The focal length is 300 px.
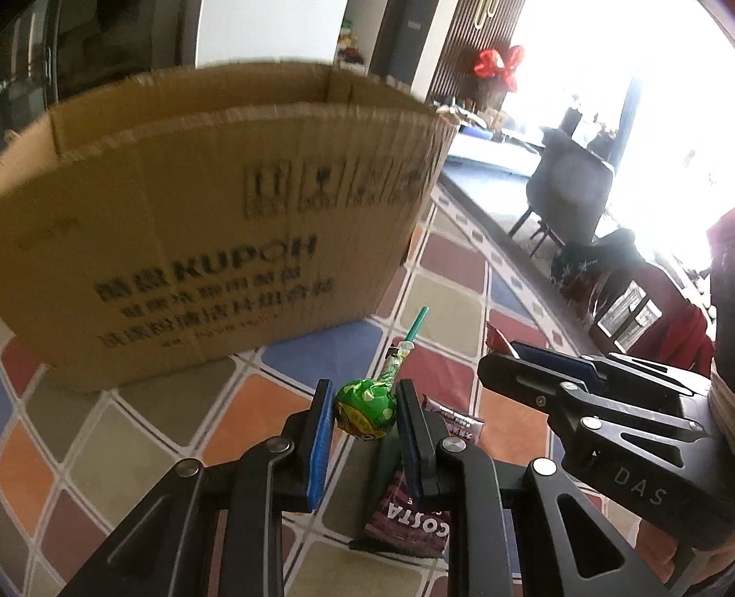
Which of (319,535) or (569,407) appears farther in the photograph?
(319,535)

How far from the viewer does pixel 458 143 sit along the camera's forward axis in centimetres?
205.4

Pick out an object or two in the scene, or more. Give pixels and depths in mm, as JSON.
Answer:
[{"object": "cardboard box", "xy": [211, 233], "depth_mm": 102}, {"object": "green lollipop", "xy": [366, 410], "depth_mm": 108}, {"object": "brown coffee sachet", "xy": [413, 518], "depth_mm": 124}]

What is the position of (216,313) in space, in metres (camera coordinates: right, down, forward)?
(-0.076, 0.007, 0.138)

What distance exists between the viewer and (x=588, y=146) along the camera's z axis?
2.742 meters

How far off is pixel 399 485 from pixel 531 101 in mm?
3432

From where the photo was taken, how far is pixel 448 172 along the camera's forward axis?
230.6 centimetres

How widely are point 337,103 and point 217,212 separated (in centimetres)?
15.7

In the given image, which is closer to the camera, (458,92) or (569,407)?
(569,407)

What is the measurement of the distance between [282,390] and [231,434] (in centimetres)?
4.3

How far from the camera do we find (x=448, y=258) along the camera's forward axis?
0.982 feet

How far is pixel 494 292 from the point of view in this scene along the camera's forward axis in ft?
0.927

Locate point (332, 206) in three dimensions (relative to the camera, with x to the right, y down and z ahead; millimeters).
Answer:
(-14, -38, 121)

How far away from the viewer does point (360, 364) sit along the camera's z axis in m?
0.200

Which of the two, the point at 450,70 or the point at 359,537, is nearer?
the point at 359,537

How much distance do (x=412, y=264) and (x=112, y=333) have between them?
24.3 cm

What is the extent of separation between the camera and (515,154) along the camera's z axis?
236.0cm

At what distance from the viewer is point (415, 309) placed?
0.243 meters
